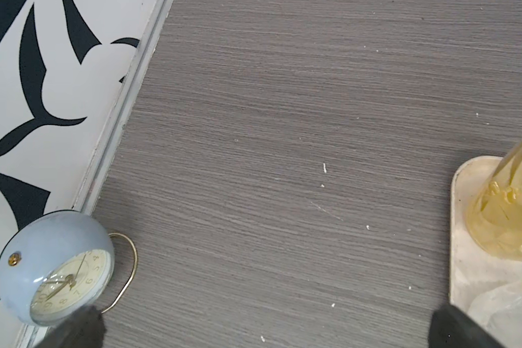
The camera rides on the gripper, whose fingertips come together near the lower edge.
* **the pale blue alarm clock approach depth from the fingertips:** 135 millimeters
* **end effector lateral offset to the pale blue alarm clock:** Left by 159 millimeters
